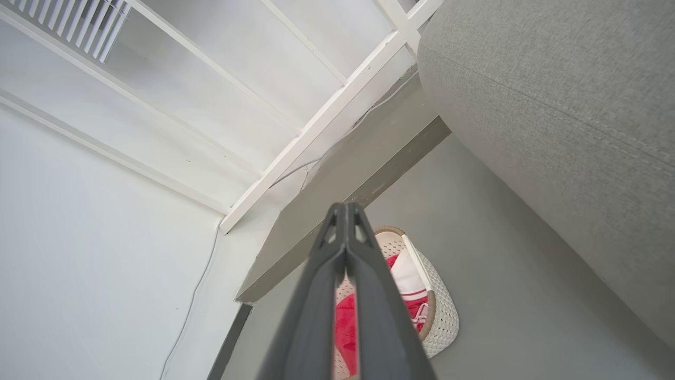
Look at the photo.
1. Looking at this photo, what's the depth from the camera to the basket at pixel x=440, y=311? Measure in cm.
Roughly 37.1 cm.
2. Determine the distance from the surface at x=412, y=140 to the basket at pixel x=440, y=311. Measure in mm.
Roughly 450 mm.
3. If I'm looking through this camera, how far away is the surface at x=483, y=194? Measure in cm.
Roughly 53.8 cm.
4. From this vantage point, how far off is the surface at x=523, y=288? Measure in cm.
Roughly 40.7 cm.
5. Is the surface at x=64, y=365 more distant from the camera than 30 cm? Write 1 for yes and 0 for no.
1
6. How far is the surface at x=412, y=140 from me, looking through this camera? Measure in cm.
Roughly 69.4 cm.
